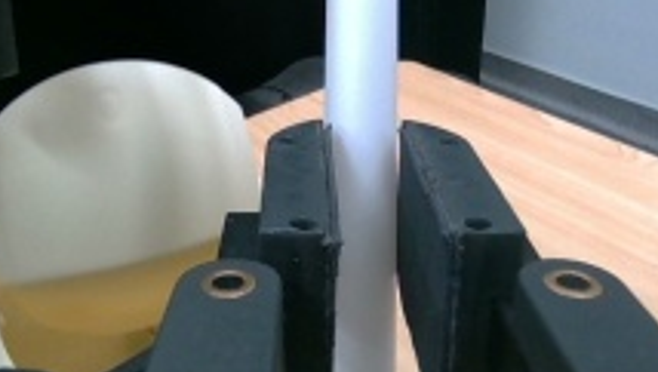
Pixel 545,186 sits 21.0 in from the camera.
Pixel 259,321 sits 2.6 in from the camera.
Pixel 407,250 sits 3.8 in from the camera.
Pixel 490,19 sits 74.2 in from the camera.
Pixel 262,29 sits 64.8 in from the camera.
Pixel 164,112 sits 8.1 in from the camera.
